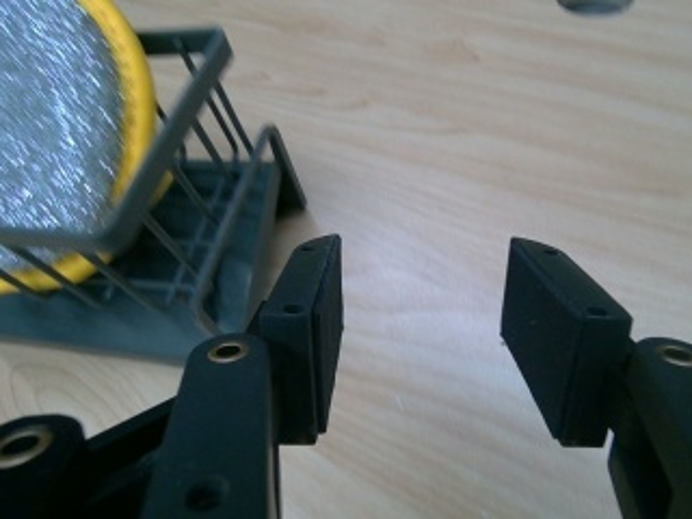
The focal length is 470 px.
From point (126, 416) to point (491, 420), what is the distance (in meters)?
0.154

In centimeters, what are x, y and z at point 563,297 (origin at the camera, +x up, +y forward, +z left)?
(-0.6, 7.8, -3.7)

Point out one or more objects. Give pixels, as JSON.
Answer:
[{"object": "basket", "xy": [189, 98]}]

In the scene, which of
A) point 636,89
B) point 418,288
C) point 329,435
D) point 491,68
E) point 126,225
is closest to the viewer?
point 126,225

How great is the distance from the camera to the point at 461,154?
0.250 m

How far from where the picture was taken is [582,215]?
8.39 inches

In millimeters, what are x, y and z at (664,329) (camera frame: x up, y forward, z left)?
(-28, 177, -127)

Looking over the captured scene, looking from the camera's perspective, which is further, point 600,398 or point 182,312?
point 182,312

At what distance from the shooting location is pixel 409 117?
10.76 inches

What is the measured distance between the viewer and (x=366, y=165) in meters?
0.260

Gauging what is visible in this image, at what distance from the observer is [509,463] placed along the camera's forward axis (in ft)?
0.545

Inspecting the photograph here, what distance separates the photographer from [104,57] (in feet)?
0.540

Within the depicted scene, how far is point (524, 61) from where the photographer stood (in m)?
0.280

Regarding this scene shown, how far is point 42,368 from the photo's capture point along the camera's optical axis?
0.233 meters

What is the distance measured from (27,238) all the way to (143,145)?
47 millimetres

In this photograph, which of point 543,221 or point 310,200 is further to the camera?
point 310,200

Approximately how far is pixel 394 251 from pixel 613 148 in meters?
0.126

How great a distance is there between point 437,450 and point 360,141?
0.172 m
